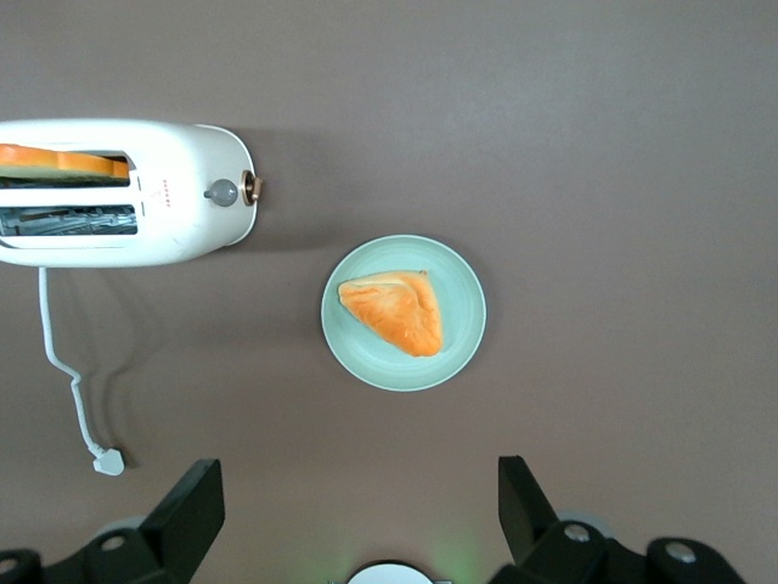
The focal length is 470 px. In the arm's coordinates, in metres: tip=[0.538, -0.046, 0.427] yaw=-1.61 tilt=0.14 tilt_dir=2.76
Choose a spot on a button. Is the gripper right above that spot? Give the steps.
Button: at (223, 192)
Spot straight below the gripper: (403, 246)
Error right in the image ≈ -0.153 m
Error up in the image ≈ 0.074 m
Image right, in the arm's axes = (cos(yaw), sin(yaw)) = (cos(-1.61), sin(-1.61)) = (-0.039, -0.999)
Image up, in the arm's axes = (-sin(yaw), cos(yaw)) = (0.999, -0.039)
Move = error right × image right + error up × image up = -0.153 × (-0.039, -0.999) + 0.074 × (0.999, -0.039) = (0.080, 0.150) m
Goal = tip + move = (0.538, -0.046) + (0.080, 0.150) = (0.618, 0.104) m
Distance to move = √(0.080² + 0.150²) = 0.170 m
Lined up (within 0.02 m)? 0.170 ≥ 0.02, so no
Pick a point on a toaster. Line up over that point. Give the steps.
Toaster: at (122, 192)
Spot straight below the gripper: (403, 246)
Error right in the image ≈ -0.239 m
Error up in the image ≈ 0.077 m
Image right, in the arm's axes = (cos(yaw), sin(yaw)) = (cos(-1.61), sin(-1.61)) = (-0.039, -0.999)
Image up, in the arm's axes = (-sin(yaw), cos(yaw)) = (0.999, -0.039)
Move = error right × image right + error up × image up = -0.239 × (-0.039, -0.999) + 0.077 × (0.999, -0.039) = (0.086, 0.236) m
Goal = tip + move = (0.538, -0.046) + (0.086, 0.236) = (0.624, 0.190) m
Distance to move = √(0.086² + 0.236²) = 0.251 m
Lined up already (within 0.02 m)? 0.251 ≥ 0.02, so no
